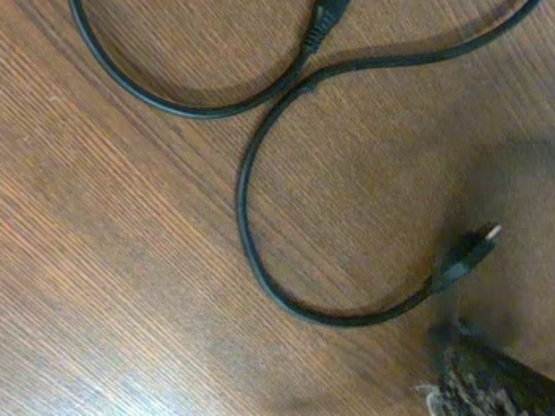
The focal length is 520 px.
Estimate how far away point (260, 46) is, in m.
0.26
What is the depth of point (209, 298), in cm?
27.2
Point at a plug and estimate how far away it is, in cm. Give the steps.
Position in the image: (476, 244)
Edge pixels: (430, 289), (494, 225)
Size in the image = √((494 - 430)² + (289 - 225)²) = 91 px
Real size ≈ 5.5 cm
Distance = focal length × real size / size in the image = 520 × 5.5 / 91 = 31.4 cm
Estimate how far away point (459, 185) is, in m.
0.30
